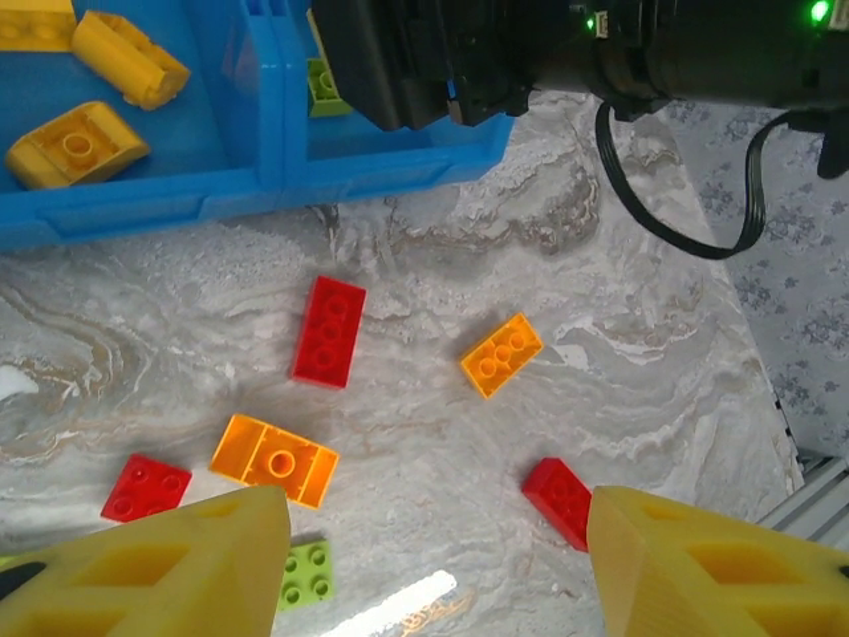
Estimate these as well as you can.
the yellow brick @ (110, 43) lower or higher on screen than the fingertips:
Higher
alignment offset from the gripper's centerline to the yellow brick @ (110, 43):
Left: 7.0 inches, up: 3.4 inches
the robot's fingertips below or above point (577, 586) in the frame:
Above
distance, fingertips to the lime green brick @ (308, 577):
9.3 inches
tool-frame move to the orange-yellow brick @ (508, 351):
Right: 2.0 inches, down: 4.2 inches, forward: 9.9 inches
